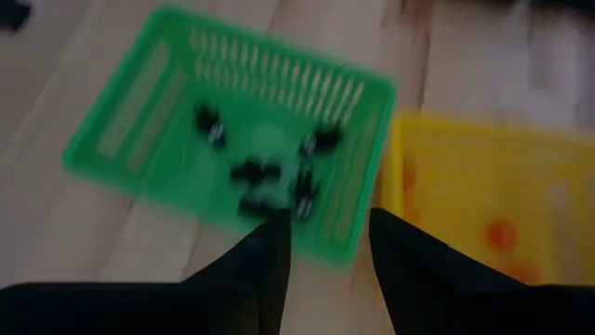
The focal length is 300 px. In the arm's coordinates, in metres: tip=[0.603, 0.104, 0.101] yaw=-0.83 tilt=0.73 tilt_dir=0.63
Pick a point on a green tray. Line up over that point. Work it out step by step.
Green tray: at (280, 91)
Going straight down, the gripper lands at: (300, 248)
Offset right in the picture ≈ -0.017 m
Offset up in the picture ≈ 0.102 m
Picture right, in the arm's axes = (cos(yaw), sin(yaw)) = (cos(-0.83), sin(-0.83)) = (0.675, -0.738)
Picture up, in the arm's axes = (-sin(yaw), cos(yaw)) = (0.738, 0.675)
Move = offset right × picture right + offset up × picture up = -0.017 × (0.675, -0.738) + 0.102 × (0.738, 0.675) = (0.064, 0.081) m
Goal = tip + move = (0.603, 0.104) + (0.064, 0.081) = (0.667, 0.185) m
Distance to move = √(0.064² + 0.081²) = 0.103 m
Lined up to begin with (within 0.02 m)? 0.103 ≥ 0.02, so no
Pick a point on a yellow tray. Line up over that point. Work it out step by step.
Yellow tray: at (490, 185)
Going straight down, the gripper lands at: (300, 248)
Offset right in the picture ≈ 0.143 m
Offset up in the picture ≈ 0.047 m
Picture right, in the arm's axes = (cos(yaw), sin(yaw)) = (cos(-0.83), sin(-0.83)) = (0.675, -0.738)
Picture up, in the arm's axes = (-sin(yaw), cos(yaw)) = (0.738, 0.675)
Move = offset right × picture right + offset up × picture up = 0.143 × (0.675, -0.738) + 0.047 × (0.738, 0.675) = (0.131, -0.074) m
Goal = tip + move = (0.603, 0.104) + (0.131, -0.074) = (0.734, 0.030) m
Distance to move = √(0.131² + (-0.074)²) = 0.150 m
Lined up to begin with (within 0.02 m)? 0.150 ≥ 0.02, so no
